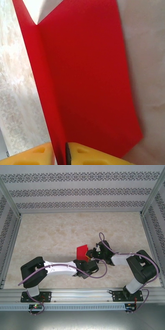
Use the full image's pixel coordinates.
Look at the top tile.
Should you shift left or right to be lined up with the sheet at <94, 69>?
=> right
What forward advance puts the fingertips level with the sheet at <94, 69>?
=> approximately 3.5 cm
